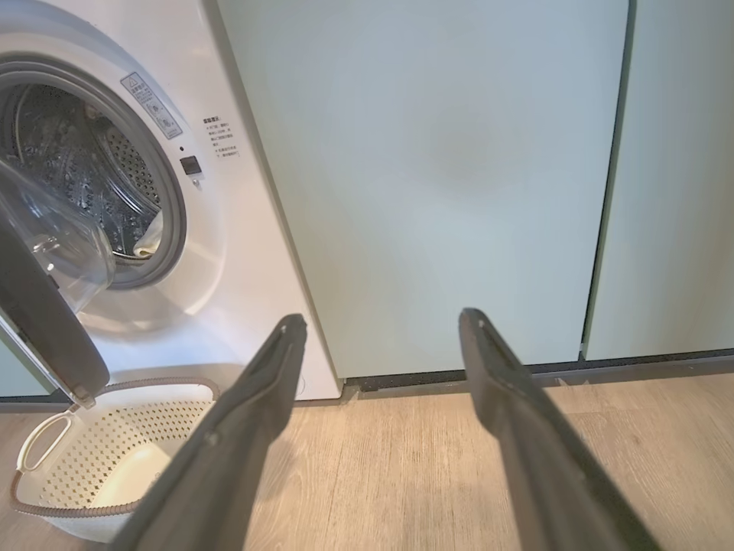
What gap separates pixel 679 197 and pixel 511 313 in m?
0.259

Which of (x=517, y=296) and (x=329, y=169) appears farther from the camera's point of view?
(x=517, y=296)

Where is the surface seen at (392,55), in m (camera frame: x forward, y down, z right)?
(0.386, -0.230, 0.027)

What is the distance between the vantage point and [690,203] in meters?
0.438

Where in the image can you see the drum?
(73, 168)

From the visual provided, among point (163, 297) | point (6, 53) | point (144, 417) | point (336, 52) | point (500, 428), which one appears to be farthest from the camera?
point (144, 417)

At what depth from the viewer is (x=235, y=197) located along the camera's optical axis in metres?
0.491

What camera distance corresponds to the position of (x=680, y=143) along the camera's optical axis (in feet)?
1.321

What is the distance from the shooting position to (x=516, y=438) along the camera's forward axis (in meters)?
0.073

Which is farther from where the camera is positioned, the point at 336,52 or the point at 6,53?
the point at 6,53

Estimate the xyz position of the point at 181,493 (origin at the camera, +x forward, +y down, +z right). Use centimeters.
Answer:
(6.0, 3.5, -3.0)

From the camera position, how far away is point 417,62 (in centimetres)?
38.7

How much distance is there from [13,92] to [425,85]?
0.536 m

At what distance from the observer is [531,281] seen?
1.709 ft

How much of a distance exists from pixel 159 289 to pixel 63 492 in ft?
1.173

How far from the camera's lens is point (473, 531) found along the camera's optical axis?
0.490 m

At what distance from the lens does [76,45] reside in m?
0.417

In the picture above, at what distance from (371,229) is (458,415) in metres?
0.378
